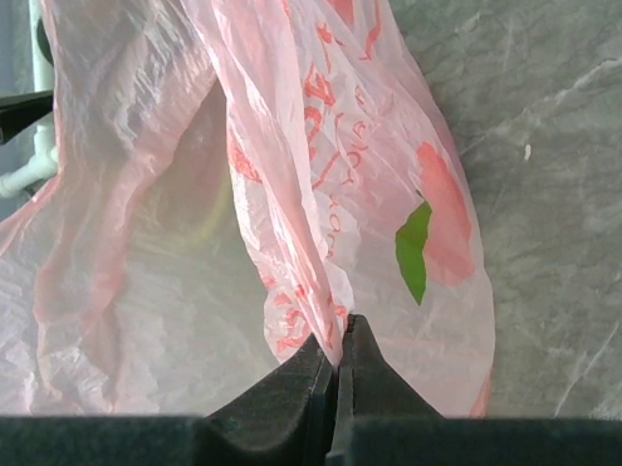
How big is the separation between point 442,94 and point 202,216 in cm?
16.1

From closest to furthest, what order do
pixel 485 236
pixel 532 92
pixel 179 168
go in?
pixel 532 92 → pixel 485 236 → pixel 179 168

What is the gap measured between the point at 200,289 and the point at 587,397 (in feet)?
0.72

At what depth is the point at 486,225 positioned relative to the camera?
301 mm

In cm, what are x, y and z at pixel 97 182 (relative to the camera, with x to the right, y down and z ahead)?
(-11.0, -2.6, 29.7)

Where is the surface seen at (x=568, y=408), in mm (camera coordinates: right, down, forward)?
(134, 91, 266)

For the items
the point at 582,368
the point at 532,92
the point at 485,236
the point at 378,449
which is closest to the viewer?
the point at 378,449

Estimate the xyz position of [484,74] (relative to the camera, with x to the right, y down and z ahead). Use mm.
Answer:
(98, -89, 303)

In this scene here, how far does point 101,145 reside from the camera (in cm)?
29.7

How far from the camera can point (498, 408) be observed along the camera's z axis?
11.66 inches

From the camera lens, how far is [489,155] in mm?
300

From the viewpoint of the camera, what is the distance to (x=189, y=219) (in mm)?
329

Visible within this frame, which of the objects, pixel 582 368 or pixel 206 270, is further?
pixel 206 270

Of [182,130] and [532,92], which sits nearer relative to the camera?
[532,92]

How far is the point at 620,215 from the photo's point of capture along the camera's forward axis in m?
0.25

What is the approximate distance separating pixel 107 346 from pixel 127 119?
4.66 inches

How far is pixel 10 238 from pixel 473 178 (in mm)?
239

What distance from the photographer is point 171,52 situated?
298 mm

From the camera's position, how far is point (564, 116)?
0.883ft

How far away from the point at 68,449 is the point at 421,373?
0.18 metres

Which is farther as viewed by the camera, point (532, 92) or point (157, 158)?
point (157, 158)

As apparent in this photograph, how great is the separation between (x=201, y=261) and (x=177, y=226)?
0.081ft

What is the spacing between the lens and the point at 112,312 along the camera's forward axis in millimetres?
296
